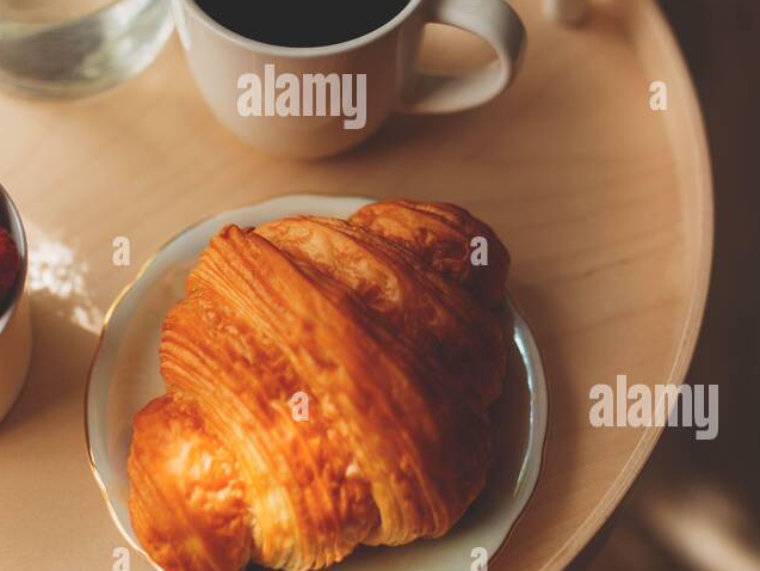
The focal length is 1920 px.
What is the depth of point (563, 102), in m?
0.714
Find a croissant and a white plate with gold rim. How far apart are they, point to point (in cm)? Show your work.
Croissant: at (322, 393), depth ≈ 57.7 cm
White plate with gold rim: at (369, 564), depth ≈ 59.8 cm
Gap in the image plane ≈ 5.8 cm
Depth gap = 59.8 − 57.7 = 2.1 cm
Straight-line distance = √(gap in the image plane² + depth gap²) = √(5.8² + 2.1²) = 6.2 cm
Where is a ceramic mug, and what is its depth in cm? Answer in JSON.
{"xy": [339, 71], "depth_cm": 63.0}
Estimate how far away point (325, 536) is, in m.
0.575
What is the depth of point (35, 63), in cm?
68.7
